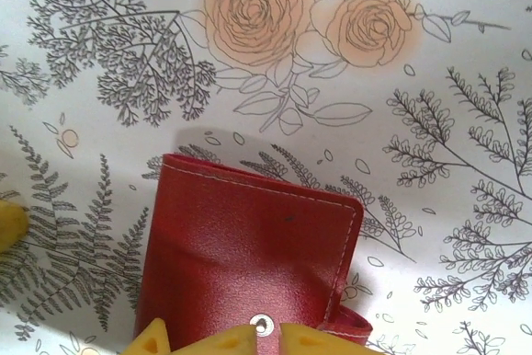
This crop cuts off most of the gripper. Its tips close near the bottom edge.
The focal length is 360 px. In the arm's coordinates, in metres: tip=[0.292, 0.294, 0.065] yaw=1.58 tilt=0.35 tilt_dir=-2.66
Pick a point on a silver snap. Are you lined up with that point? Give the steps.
Silver snap: pixel (264, 327)
Where the gripper would land: (282, 292)
Gap right in the picture ≈ -0.006 m
Gap up in the picture ≈ -0.013 m
Picture right, in the arm's axes = (cos(yaw), sin(yaw)) = (cos(1.58), sin(1.58)) = (-0.009, 1.000)
Picture up, in the arm's axes = (-sin(yaw), cos(yaw)) = (-1.000, -0.009)
Move = gap right × picture right + gap up × picture up = -0.006 × (-0.009, 1.000) + (-0.013) × (-1.000, -0.009) = (0.013, -0.006) m
Target = tip + move = (0.292, 0.294) + (0.013, -0.006) = (0.305, 0.288) m
Distance to move = √(0.013² + (-0.006)²) = 0.014 m
Lined up (within 0.02 m)? 0.014 < 0.02, so yes
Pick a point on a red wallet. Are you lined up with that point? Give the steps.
Red wallet: pixel (249, 248)
Where the gripper would land: (282, 292)
Gap right in the picture ≈ -0.011 m
Gap up in the picture ≈ 0.016 m
Picture right, in the arm's axes = (cos(yaw), sin(yaw)) = (cos(1.58), sin(1.58)) = (-0.009, 1.000)
Picture up, in the arm's axes = (-sin(yaw), cos(yaw)) = (-1.000, -0.009)
Move = gap right × picture right + gap up × picture up = -0.011 × (-0.009, 1.000) + 0.016 × (-1.000, -0.009) = (-0.016, -0.011) m
Target = tip + move = (0.292, 0.294) + (-0.016, -0.011) = (0.276, 0.283) m
Distance to move = √((-0.016)² + (-0.011)²) = 0.019 m
Lined up (within 0.02 m)? 0.019 < 0.02, so yes
